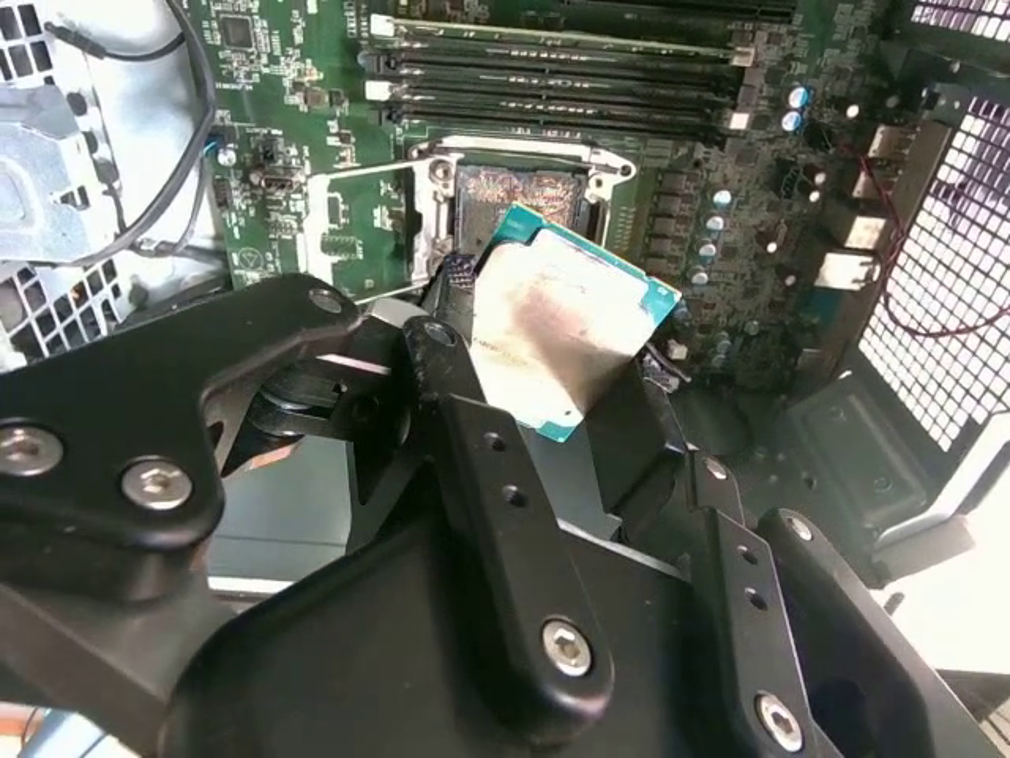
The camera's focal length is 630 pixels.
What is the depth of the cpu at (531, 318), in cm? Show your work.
Real size ≈ 3.9 cm
Edges: (474, 287), (619, 367)
Size in pixels = √((619 - 474)² + (367 - 287)²) = 166 px
Distance = focal length · real size / size in pixels = 630 · 3.9 / 166 = 14.8 cm
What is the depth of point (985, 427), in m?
0.199
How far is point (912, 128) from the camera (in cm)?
25.6
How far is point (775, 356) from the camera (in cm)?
34.1
